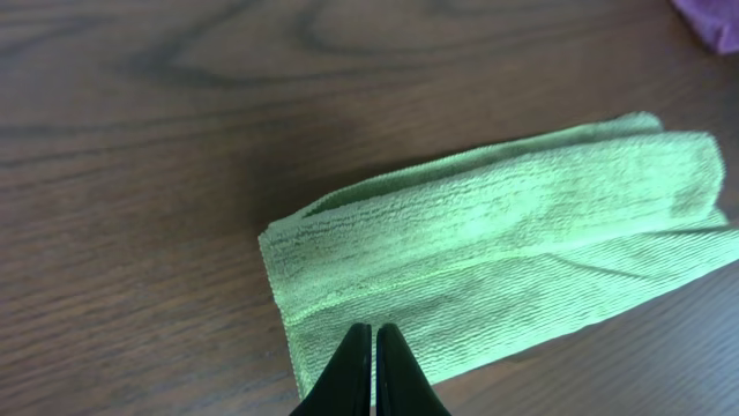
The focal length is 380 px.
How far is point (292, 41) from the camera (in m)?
0.245
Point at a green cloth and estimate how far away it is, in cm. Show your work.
Position in the image: (497, 246)
Edges: (475, 150), (530, 346)
Apparent span = √((530 − 475)² + (346 − 150)²) = 204 px
Real span ≈ 12.0 cm
Depth = focal length × real span ÷ apparent span = 380 × 12.0 ÷ 204 = 22.4 cm
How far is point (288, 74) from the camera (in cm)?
23.8
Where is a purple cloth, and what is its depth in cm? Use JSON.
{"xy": [707, 19], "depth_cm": 31.6}
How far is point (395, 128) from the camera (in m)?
0.242
